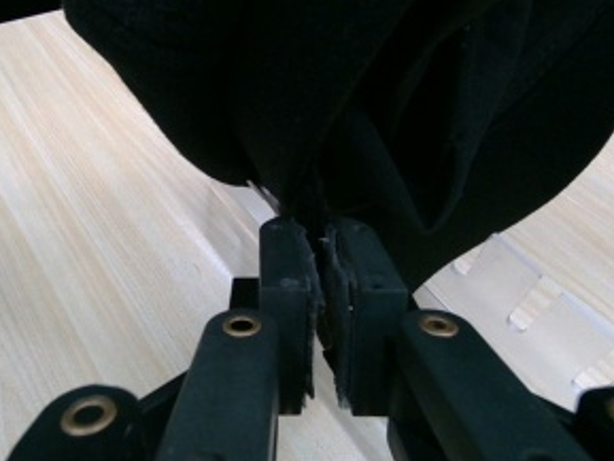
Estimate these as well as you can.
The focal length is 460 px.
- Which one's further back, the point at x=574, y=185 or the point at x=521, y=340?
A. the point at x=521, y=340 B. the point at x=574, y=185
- B
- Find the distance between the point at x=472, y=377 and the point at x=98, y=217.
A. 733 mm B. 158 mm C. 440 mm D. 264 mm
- D
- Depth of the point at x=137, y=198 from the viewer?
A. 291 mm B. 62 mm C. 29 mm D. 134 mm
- A
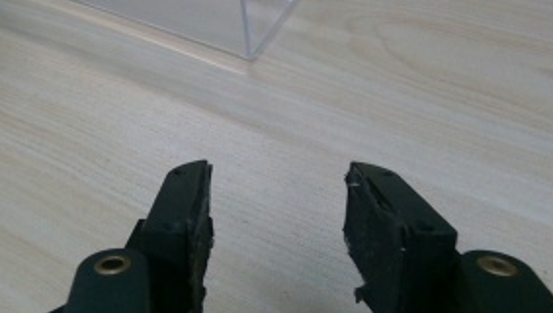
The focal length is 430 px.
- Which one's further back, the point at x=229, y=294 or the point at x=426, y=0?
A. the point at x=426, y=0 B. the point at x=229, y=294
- A
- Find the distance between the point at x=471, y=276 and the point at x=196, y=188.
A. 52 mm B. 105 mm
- A
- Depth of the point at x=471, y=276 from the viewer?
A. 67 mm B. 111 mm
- A
